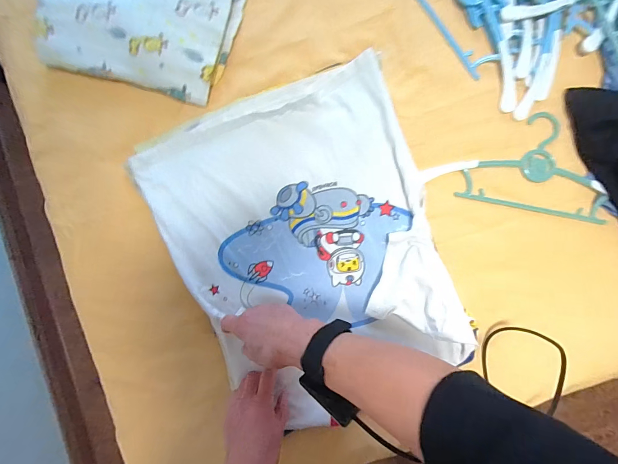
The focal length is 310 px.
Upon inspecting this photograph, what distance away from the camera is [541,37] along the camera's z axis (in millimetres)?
499

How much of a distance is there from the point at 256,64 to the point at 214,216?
0.269 meters

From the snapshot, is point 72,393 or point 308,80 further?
point 72,393

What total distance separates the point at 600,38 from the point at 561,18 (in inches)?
2.56

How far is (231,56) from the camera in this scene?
521mm

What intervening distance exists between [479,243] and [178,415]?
1.924 feet

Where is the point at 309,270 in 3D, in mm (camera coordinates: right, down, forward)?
(1, 62, 494)

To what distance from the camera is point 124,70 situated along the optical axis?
486 millimetres

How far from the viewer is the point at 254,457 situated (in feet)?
1.227

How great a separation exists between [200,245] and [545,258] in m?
0.561

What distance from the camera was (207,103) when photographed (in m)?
0.520

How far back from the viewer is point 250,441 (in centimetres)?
38.2

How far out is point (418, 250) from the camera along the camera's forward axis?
0.465 m

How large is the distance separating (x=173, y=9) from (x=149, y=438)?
0.708 metres

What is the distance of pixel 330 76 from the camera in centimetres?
49.4

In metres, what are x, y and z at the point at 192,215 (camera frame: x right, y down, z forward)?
(-0.185, -0.027, 0.488)

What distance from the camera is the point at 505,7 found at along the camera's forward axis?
486 millimetres

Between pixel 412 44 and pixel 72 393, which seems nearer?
pixel 412 44

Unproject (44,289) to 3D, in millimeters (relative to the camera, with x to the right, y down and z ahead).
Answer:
(-861, 186, 1001)

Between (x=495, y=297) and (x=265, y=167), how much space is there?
43.4cm

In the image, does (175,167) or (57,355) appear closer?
(175,167)
